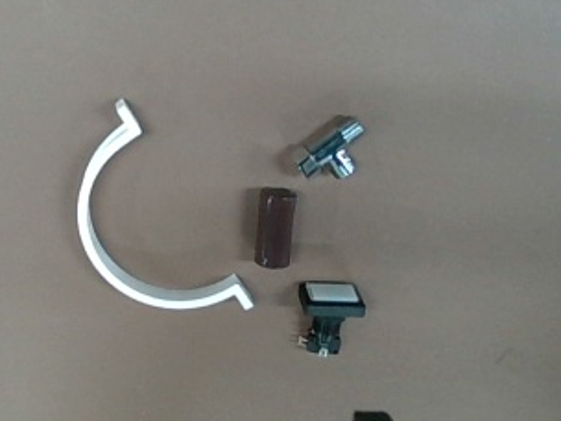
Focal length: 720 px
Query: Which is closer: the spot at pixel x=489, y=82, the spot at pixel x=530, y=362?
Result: the spot at pixel x=489, y=82
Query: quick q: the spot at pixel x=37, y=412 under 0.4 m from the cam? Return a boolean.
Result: false
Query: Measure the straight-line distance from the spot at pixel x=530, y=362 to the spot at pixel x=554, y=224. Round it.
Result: roughly 0.13 m
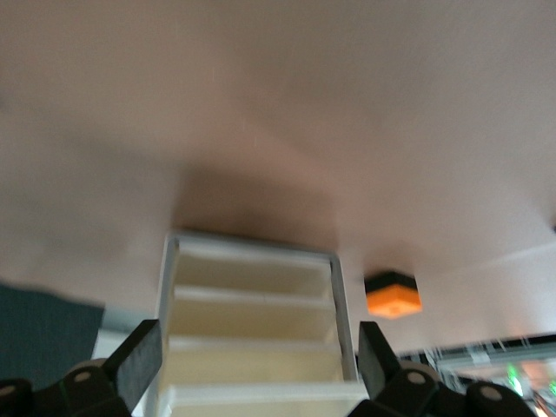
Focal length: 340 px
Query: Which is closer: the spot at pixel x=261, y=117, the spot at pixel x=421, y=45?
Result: the spot at pixel x=421, y=45
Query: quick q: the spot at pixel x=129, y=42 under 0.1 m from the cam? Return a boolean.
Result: false
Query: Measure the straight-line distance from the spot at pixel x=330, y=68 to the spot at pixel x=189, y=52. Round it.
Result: roughly 0.11 m
